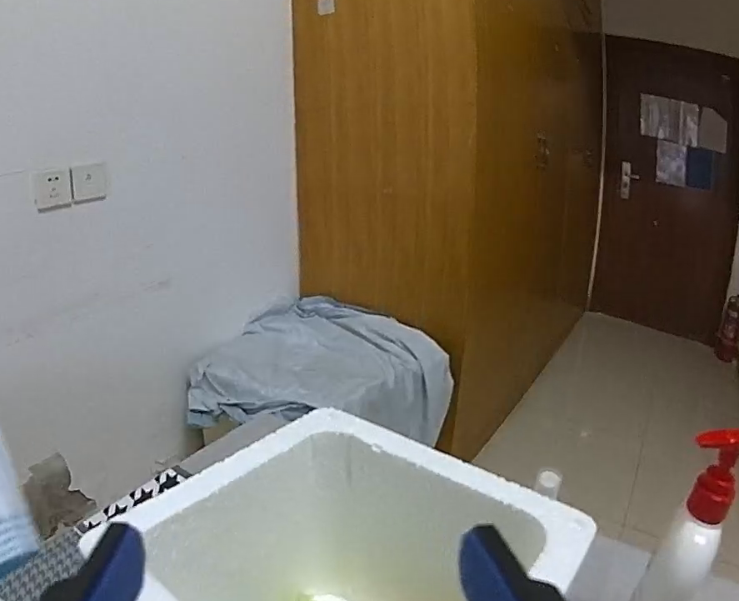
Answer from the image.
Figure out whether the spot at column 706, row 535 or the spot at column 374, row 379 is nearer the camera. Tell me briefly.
The spot at column 706, row 535 is closest.

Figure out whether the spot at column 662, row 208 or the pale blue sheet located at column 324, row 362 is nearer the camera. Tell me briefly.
The pale blue sheet located at column 324, row 362 is closest.

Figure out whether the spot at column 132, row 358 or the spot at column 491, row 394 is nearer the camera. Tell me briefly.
The spot at column 132, row 358 is closest.

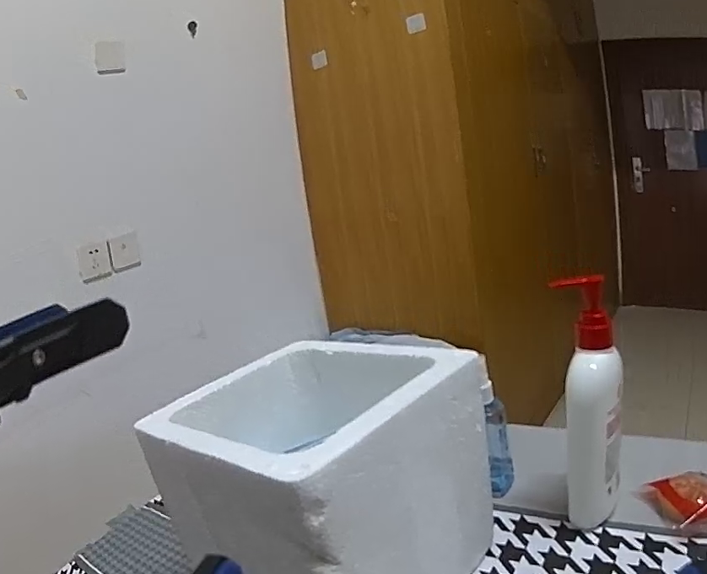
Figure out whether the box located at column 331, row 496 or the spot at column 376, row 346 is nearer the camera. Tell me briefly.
The box located at column 331, row 496 is closest.

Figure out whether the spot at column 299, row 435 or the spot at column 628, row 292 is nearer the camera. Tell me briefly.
The spot at column 299, row 435 is closest.

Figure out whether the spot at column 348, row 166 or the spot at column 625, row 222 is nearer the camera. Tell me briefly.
The spot at column 348, row 166 is closest.

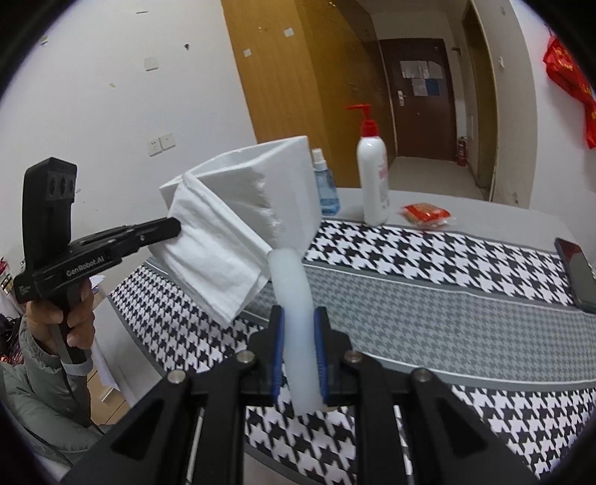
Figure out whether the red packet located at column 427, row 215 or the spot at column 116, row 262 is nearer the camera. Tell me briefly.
The spot at column 116, row 262 is closest.

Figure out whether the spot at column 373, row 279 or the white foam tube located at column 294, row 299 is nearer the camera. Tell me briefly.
The white foam tube located at column 294, row 299 is closest.

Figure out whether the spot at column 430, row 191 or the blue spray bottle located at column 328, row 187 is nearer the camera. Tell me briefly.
The blue spray bottle located at column 328, row 187 is closest.

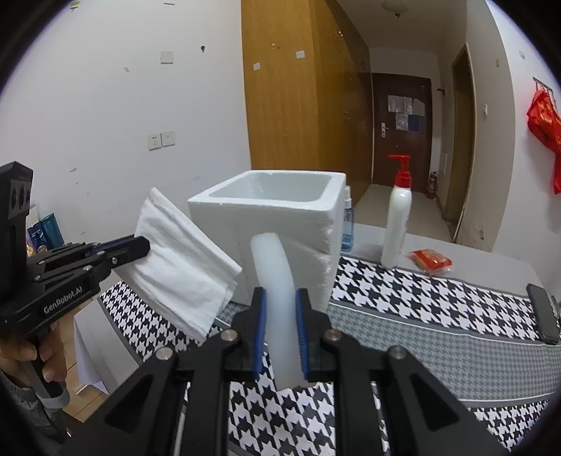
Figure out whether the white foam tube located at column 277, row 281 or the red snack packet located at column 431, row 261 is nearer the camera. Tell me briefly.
The white foam tube is closest.

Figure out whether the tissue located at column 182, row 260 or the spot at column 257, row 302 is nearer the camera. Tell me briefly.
The spot at column 257, row 302 is closest.

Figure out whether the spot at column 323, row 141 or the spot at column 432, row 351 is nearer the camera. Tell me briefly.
The spot at column 432, row 351 is closest.

